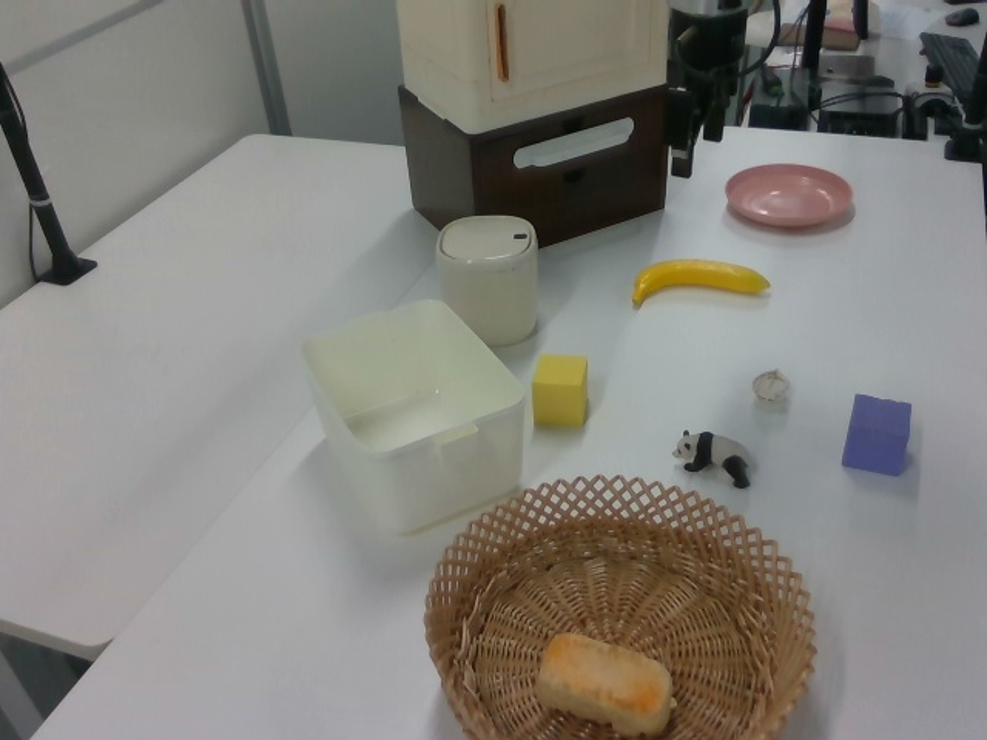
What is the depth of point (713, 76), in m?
0.972
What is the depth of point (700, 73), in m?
0.944
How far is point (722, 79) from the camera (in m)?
0.981
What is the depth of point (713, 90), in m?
0.963
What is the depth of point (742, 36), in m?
0.934
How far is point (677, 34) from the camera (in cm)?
93.6
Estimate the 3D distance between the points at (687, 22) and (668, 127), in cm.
10.1
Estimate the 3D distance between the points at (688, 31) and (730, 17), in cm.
4.2
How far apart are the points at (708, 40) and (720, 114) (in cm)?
13.6
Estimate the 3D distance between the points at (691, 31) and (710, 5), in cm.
3.6
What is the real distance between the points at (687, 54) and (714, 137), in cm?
14.8
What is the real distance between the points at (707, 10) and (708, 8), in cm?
0.2
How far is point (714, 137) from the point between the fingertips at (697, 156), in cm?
4.4
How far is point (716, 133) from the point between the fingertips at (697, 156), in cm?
4.5
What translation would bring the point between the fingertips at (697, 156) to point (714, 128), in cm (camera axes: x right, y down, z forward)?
2.3, -3.5, 1.9
